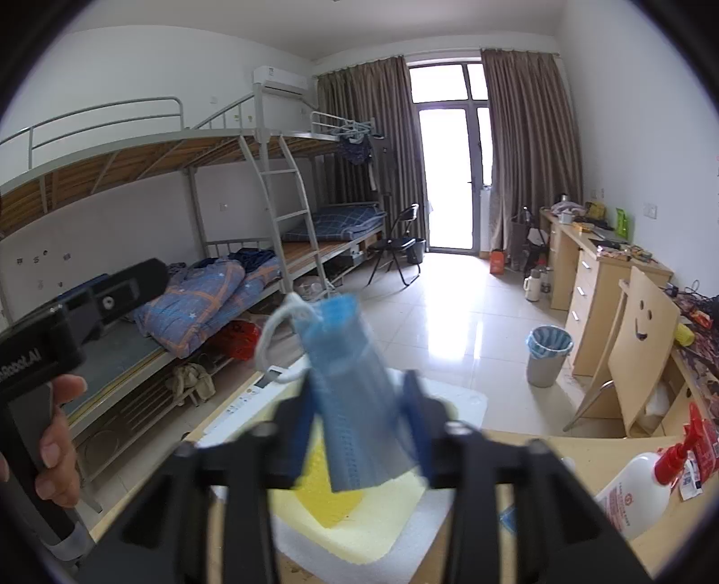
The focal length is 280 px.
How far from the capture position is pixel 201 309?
1.144m

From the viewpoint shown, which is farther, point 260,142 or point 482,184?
point 482,184

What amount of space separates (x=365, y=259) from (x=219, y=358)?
2128 mm

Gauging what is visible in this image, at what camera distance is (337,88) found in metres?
2.896

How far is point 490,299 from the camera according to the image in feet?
7.335

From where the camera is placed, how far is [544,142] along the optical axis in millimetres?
2180

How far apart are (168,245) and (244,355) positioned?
4.014 ft

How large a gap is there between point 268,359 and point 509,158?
314.5 centimetres

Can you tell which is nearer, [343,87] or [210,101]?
[210,101]

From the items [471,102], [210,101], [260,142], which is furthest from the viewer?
[471,102]

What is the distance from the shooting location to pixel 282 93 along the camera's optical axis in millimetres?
2532

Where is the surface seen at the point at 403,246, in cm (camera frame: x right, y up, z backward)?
(42.0, 57.3, -258.7)

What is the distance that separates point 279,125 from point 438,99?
6.554 ft

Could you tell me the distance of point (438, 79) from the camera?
249.1cm

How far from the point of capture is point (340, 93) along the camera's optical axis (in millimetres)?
2920

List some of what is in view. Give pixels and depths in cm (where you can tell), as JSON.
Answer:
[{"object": "blue liner", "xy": [541, 348], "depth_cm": 116.6}, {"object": "smiling face cut-out", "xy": [640, 334]}, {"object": "folded blue face mask", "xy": [355, 400], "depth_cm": 10.3}, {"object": "red pump", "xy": [643, 490]}]

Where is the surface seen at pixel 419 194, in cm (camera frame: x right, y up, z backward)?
(74.4, 140.8, -322.1)

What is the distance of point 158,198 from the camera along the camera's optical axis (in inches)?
66.68
